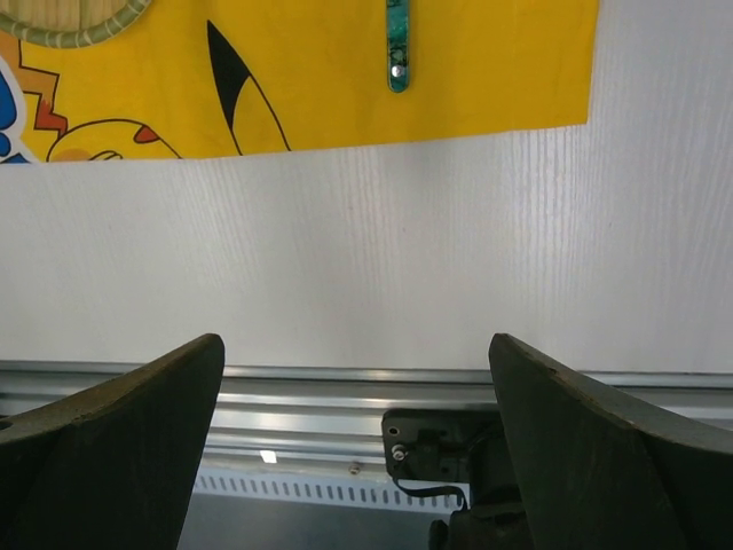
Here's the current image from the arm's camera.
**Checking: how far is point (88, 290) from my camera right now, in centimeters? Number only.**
37.3

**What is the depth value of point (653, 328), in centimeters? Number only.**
30.1

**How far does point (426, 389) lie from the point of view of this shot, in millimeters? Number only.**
358

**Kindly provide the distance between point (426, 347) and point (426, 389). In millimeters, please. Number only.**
41

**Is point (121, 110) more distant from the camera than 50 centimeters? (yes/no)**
no

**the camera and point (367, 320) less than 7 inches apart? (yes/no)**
no

